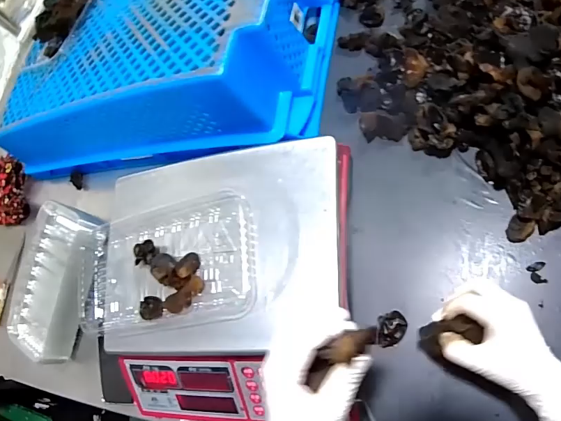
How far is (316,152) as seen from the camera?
0.443 m

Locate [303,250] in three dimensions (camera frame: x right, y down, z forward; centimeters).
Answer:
(2.2, 3.9, 41.1)

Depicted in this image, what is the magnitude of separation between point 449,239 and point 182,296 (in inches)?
11.94

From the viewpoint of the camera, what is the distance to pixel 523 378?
0.304 metres

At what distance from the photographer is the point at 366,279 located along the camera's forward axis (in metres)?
0.490

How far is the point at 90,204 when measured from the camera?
2.305 feet

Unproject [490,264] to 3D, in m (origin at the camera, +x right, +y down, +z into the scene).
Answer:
(0.235, 0.057, 0.438)

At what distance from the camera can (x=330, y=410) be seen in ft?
0.930

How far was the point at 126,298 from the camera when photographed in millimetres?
475

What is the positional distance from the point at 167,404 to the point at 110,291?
0.508ft

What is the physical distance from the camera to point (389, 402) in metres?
0.431

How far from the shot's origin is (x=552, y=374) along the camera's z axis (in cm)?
29.8

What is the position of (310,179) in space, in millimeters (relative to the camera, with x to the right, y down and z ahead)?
(30, -31, 434)

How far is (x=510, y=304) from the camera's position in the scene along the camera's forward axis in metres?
0.342
